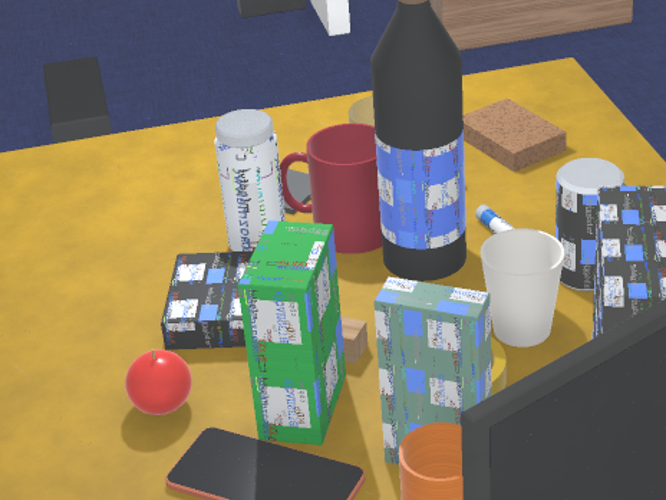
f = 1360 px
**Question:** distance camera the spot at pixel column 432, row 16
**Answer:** 1.27 m

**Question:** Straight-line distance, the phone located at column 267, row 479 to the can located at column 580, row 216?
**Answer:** 0.40 m

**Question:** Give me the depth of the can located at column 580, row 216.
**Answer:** 1.31 m

